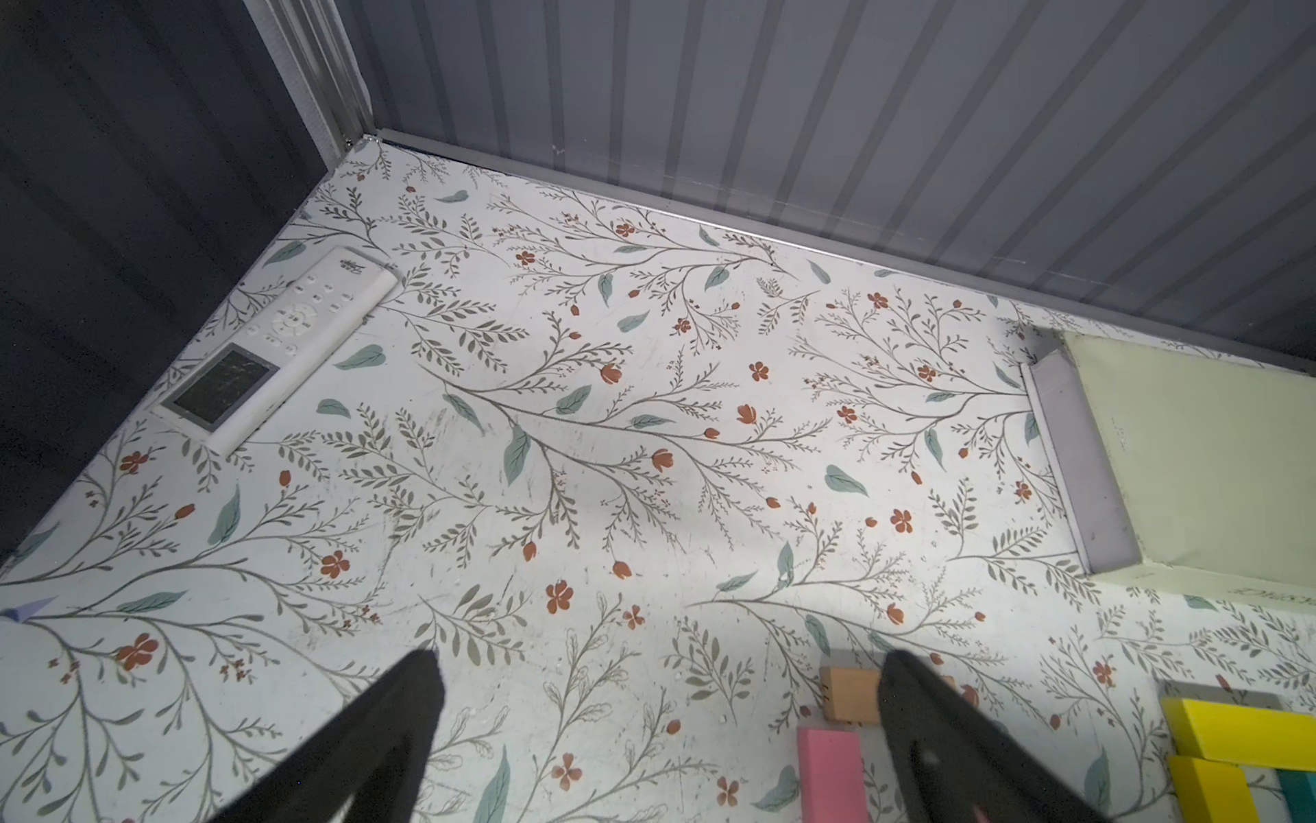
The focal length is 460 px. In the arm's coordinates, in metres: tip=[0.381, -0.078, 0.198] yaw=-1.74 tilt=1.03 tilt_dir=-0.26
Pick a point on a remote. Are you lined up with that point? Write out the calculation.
Remote: pixel (278, 349)
Going straight down, the gripper lands at: (606, 698)
Offset right in the image ≈ -0.225 m
Offset up in the image ≈ 0.184 m
Image right, in the arm's axes = (cos(yaw), sin(yaw)) = (cos(-1.74), sin(-1.74)) = (-0.168, -0.986)
Image up, in the arm's axes = (-sin(yaw), cos(yaw)) = (0.986, -0.168)
Move = offset right × image right + offset up × image up = -0.225 × (-0.168, -0.986) + 0.184 × (0.986, -0.168) = (0.219, 0.191) m
Target = tip + move = (0.381, -0.078) + (0.219, 0.191) = (0.600, 0.113) m
Length of the move = √(0.219² + 0.191²) = 0.291 m
Lined up (within 0.02 m)? 0.291 ≥ 0.02, so no
